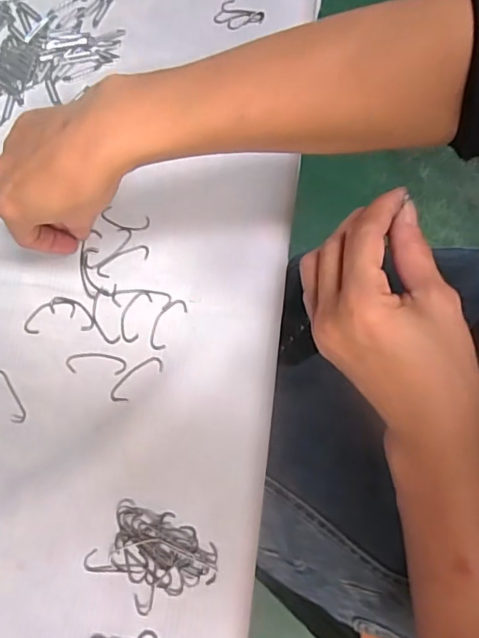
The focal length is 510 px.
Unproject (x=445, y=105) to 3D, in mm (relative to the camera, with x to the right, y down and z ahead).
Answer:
(100, -107, 261)

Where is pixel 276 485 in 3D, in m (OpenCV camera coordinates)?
(0.026, 0.129, 0.415)

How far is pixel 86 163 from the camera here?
0.25m

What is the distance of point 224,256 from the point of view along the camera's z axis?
1.202ft

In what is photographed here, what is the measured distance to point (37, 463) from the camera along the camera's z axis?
1.045 ft

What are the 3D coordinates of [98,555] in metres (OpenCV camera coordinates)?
(-0.087, 0.143, 0.311)

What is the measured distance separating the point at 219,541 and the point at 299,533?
10.0 cm

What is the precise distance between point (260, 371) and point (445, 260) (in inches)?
9.99

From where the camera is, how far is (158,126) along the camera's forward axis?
241 millimetres

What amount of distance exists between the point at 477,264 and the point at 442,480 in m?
0.29

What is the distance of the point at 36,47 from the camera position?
391mm

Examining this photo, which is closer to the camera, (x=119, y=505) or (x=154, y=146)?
(x=154, y=146)

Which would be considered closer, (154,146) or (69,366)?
(154,146)

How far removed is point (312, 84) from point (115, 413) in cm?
22.9

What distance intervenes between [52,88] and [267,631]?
3.503ft

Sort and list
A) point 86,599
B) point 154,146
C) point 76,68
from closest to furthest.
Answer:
point 154,146 < point 86,599 < point 76,68

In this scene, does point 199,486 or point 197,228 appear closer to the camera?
point 199,486

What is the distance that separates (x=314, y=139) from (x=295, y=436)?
24.2 cm

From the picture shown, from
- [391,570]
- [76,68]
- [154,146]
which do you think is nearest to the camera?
[154,146]

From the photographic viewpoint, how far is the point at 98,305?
0.35 meters

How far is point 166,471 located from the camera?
0.33 metres

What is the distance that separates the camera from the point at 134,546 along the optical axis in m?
0.31

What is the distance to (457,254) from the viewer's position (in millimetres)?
515
